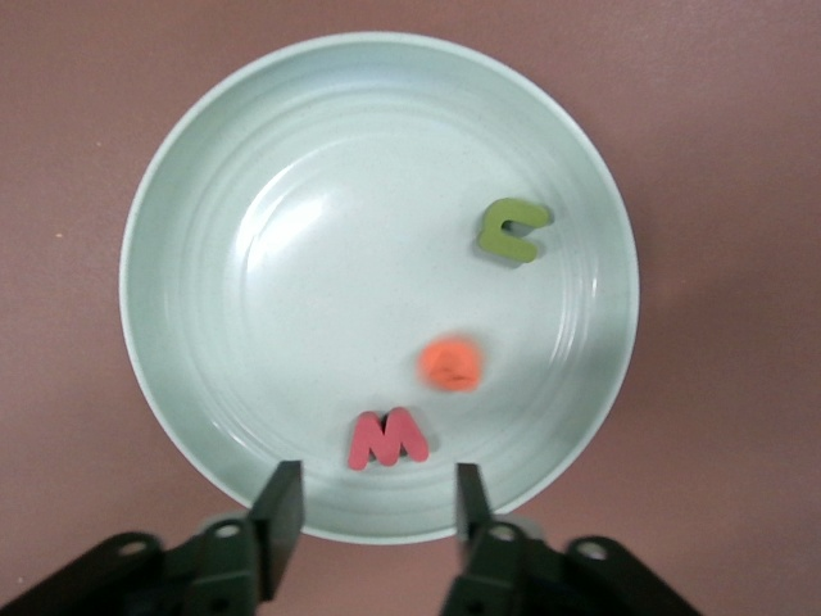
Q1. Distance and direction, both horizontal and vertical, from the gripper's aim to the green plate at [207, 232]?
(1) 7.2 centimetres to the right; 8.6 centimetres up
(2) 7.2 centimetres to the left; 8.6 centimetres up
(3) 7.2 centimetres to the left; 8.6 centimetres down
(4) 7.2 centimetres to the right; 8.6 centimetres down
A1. (2) 7.2 centimetres to the left; 8.6 centimetres up

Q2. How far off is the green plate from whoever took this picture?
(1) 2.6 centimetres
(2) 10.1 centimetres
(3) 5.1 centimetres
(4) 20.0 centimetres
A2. (4) 20.0 centimetres

